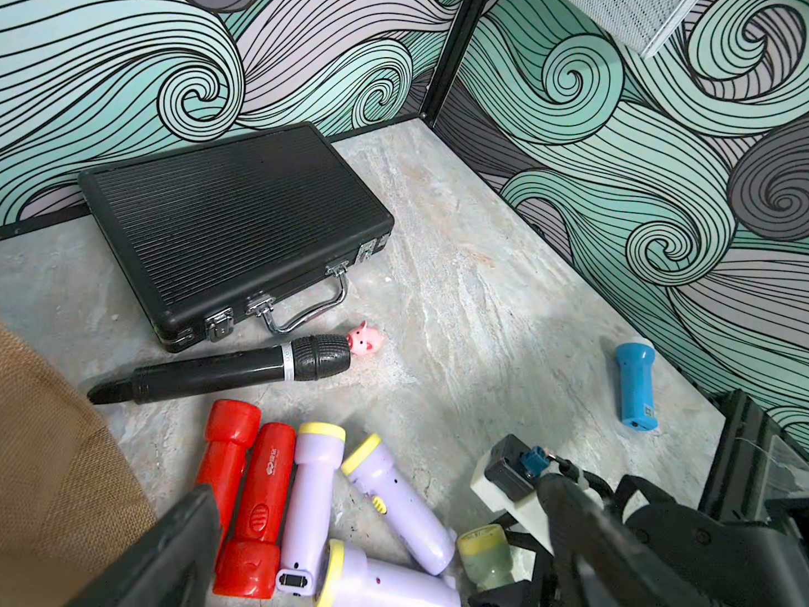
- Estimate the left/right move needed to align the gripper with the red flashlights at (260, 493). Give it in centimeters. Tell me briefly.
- Estimate: 10.2 cm to the left.
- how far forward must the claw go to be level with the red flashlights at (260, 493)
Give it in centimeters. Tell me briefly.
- About 14.2 cm.
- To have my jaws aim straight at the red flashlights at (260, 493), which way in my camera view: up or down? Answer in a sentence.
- Camera frame says down.
